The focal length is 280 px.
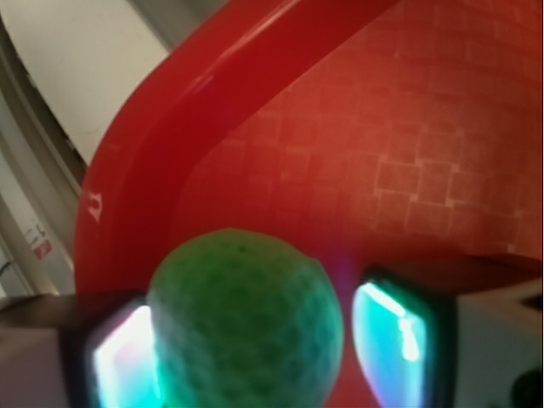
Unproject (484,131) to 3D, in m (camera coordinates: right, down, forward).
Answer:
(0.056, -0.019, 0.065)

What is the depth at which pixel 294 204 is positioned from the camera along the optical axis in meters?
0.073

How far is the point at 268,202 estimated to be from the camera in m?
0.074

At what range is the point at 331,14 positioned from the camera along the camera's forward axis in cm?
6.3

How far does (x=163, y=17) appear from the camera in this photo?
0.263 ft

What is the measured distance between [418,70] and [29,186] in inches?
4.73

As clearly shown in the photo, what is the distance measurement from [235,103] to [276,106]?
0.037ft

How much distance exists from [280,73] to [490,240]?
67mm

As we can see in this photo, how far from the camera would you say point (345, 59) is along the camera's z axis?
0.070 m

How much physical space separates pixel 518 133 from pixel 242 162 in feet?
0.232

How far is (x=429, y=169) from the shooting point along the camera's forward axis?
0.068m

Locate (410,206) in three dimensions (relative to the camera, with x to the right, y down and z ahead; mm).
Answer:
(38, 0, 69)

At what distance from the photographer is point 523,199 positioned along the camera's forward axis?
0.064m

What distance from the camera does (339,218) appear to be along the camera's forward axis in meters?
0.072

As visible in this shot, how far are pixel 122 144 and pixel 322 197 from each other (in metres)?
0.049

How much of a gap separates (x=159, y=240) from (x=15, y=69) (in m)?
0.084

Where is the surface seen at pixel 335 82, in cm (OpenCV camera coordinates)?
(2.0, -3.2, 7.1)

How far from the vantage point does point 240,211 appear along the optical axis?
0.248ft
